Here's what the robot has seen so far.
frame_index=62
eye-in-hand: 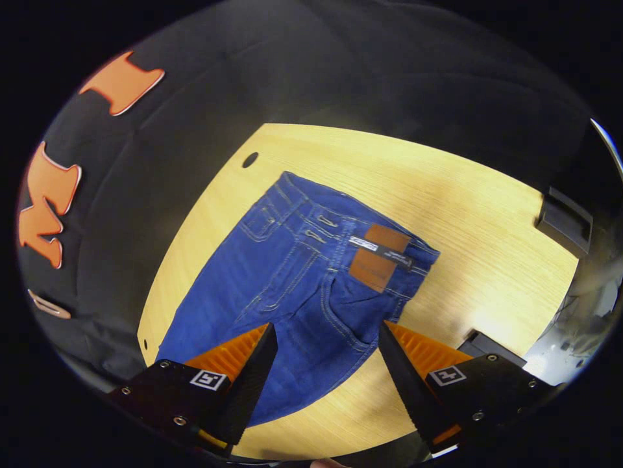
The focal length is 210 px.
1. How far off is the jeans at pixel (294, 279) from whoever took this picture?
234 millimeters
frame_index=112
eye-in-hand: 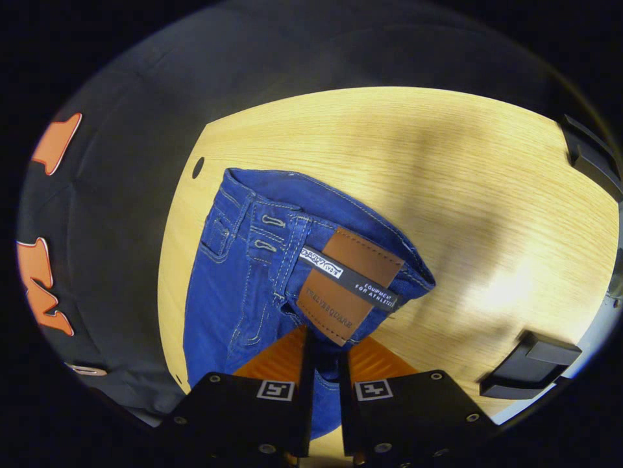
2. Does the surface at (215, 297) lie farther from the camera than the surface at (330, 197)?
yes
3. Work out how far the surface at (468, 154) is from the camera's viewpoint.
108 millimeters
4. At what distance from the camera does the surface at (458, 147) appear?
113 millimeters
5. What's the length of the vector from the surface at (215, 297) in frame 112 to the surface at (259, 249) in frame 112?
121 millimeters
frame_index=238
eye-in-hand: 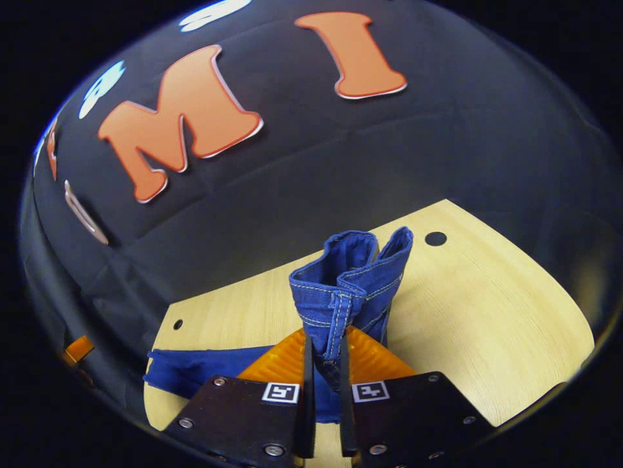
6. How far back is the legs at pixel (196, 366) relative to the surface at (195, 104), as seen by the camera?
50 millimeters
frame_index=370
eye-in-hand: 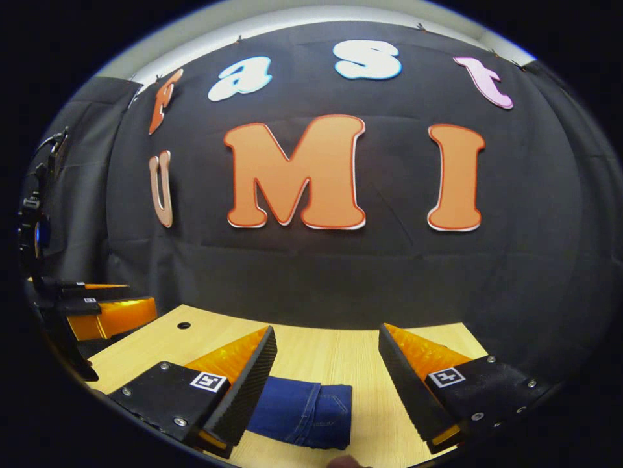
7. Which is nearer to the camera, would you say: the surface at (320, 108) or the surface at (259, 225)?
the surface at (320, 108)
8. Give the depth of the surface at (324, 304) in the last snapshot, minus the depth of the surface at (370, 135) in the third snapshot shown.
200 millimeters
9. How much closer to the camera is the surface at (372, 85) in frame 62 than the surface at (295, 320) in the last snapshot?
209 millimeters
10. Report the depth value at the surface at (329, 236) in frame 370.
496 millimeters
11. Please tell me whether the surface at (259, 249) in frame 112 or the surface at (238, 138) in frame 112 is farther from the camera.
the surface at (238, 138) in frame 112
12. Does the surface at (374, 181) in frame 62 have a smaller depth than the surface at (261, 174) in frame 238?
yes
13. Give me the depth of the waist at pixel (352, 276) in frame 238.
120 millimeters
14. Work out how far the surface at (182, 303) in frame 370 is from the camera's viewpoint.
712 millimeters
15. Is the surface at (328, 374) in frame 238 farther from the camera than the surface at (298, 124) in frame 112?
no
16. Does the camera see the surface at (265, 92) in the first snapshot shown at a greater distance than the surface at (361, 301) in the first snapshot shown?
yes
